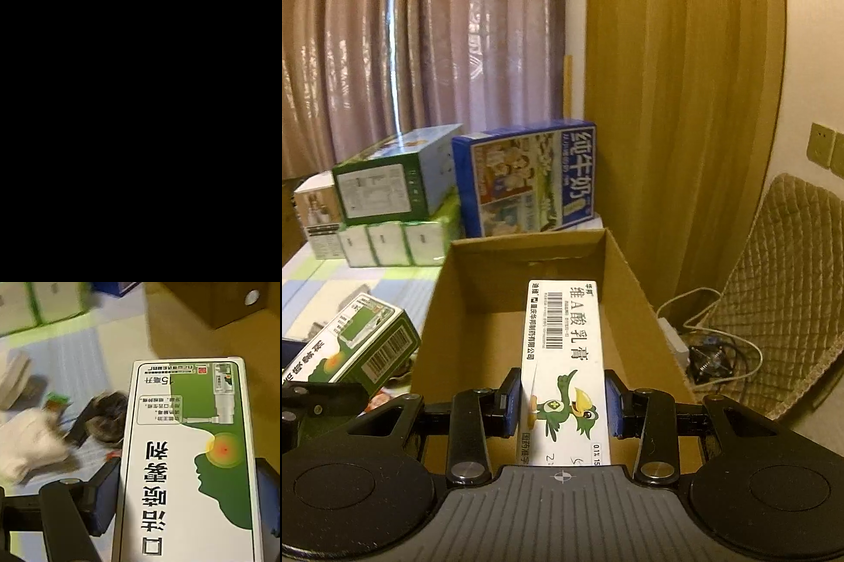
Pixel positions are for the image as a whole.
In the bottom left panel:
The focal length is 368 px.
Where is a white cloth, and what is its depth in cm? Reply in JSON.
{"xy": [29, 443], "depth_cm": 34.6}
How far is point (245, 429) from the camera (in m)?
0.151
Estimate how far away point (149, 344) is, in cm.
53.0
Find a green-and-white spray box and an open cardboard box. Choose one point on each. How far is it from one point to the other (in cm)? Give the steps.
Green-and-white spray box: at (189, 458), depth ≈ 14.3 cm
Open cardboard box: at (277, 345), depth ≈ 52.6 cm
Gap in the image plane ≈ 15.2 cm
Depth gap = 52.6 - 14.3 = 38.3 cm
Total distance = sqrt(gap in the image plane^2 + depth gap^2) = sqrt(15.2^2 + 38.3^2) = 41.2 cm
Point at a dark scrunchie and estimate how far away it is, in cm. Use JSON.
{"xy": [105, 418], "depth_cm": 39.6}
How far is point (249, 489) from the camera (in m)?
0.133
